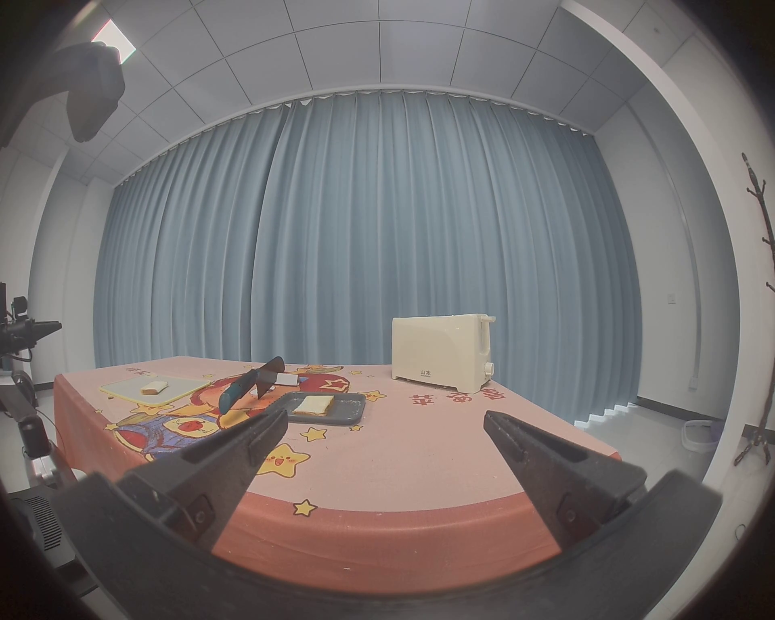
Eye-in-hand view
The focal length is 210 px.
<question>Horizontally in the image, is the bread slice on the left or the right of the toaster? Format: JSON</question>
<answer>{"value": "left"}</answer>
<question>Is the 40 cm finger gap too small to fit the toaster? Format: JSON</question>
<answer>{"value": false}</answer>
<question>Hey, how would you shift the grey tray located at (345, 412) so it ends up where the toaster located at (434, 349) is? Use the camera's left/right, up/down and forward/back. (in cm) Use signs: + is right and up and forward. Format: JSON</question>
<answer>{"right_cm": 17.1, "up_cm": 8.2, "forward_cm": 12.6}</answer>
